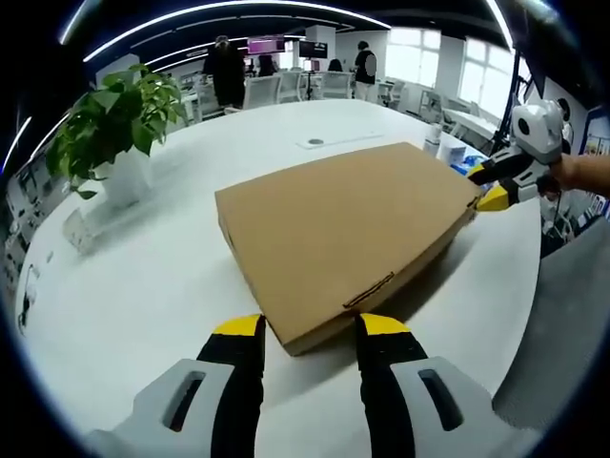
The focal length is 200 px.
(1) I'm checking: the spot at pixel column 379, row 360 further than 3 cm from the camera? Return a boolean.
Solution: true
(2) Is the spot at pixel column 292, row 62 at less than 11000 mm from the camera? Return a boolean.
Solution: true
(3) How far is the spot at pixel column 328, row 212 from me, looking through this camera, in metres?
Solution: About 0.152 m.
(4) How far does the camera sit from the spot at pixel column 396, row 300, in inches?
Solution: The camera is 7.8 in from the spot at pixel column 396, row 300.
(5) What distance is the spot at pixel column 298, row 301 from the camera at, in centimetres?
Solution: I'd estimate 10.4 cm.
